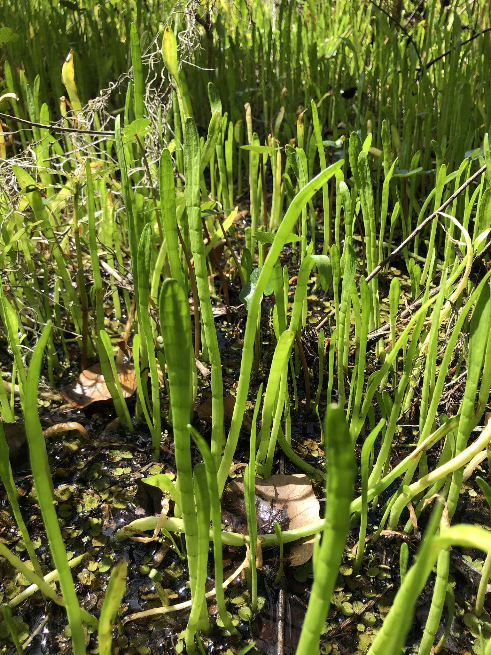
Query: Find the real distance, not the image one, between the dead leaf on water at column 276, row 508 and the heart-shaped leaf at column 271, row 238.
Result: It's about 155 millimetres.
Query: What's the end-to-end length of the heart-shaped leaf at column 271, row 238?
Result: It's about 29 millimetres long.
